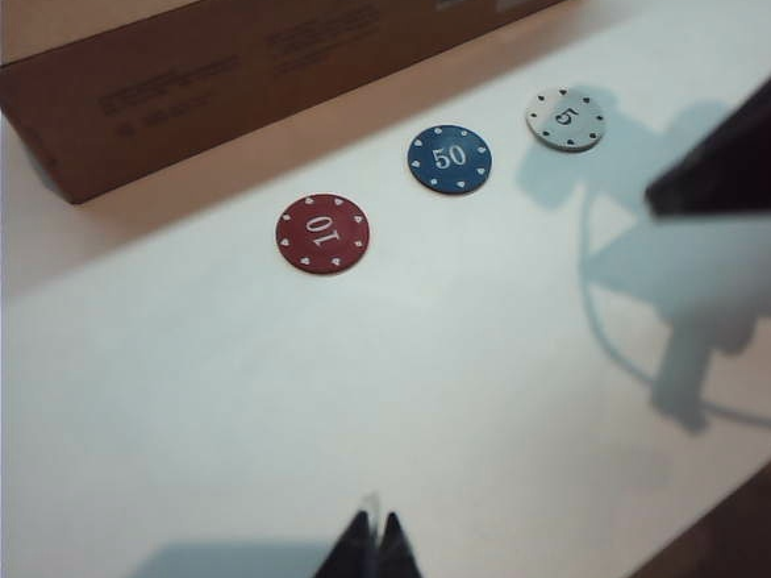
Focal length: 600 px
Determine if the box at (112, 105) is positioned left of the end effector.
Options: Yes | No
Yes
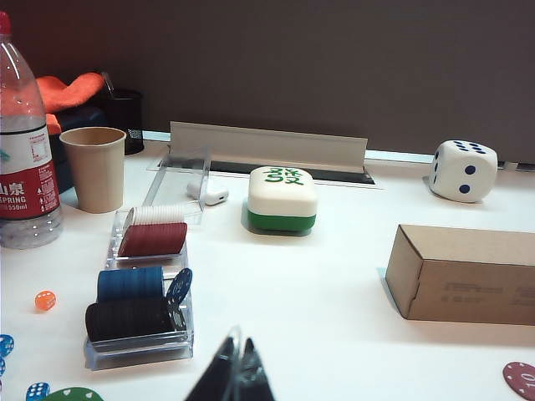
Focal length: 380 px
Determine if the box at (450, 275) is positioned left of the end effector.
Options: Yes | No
No
